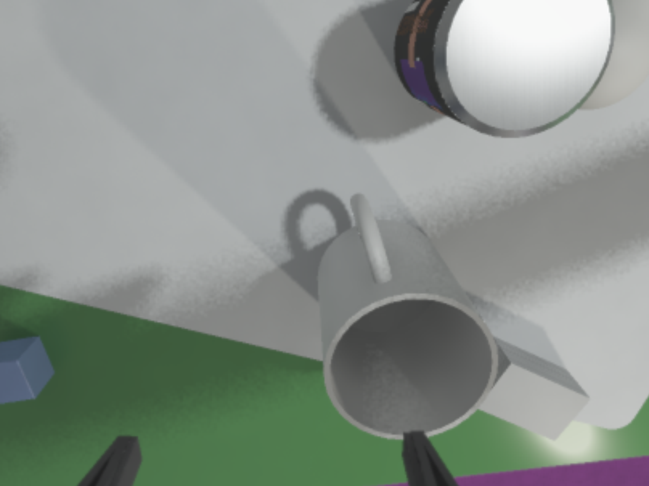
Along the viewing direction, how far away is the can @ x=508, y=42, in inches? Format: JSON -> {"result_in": 8}
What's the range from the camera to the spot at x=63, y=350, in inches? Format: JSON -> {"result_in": 15}
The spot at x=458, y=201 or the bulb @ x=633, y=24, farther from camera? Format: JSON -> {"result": "spot at x=458, y=201"}
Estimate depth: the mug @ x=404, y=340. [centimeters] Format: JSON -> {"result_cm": 37}
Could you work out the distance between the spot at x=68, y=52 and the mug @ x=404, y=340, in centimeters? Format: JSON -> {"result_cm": 29}
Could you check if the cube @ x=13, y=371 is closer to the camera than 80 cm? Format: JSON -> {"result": true}
